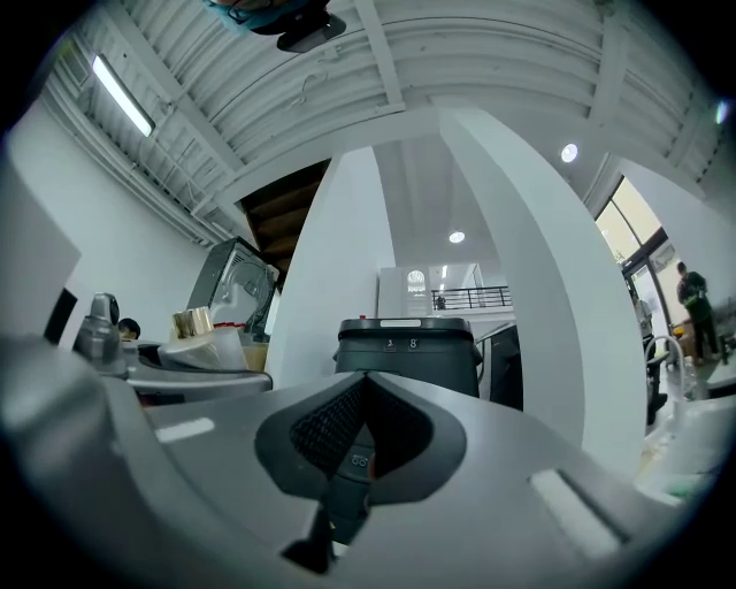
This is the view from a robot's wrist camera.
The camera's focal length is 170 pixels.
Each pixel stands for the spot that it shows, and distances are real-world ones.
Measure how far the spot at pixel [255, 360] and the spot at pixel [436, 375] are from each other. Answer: About 65.8 centimetres apart.
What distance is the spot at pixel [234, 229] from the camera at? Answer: Its depth is about 212.1 centimetres.
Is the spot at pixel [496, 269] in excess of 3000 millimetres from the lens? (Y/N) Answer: Y
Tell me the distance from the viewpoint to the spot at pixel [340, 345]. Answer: 67.4 centimetres from the camera.
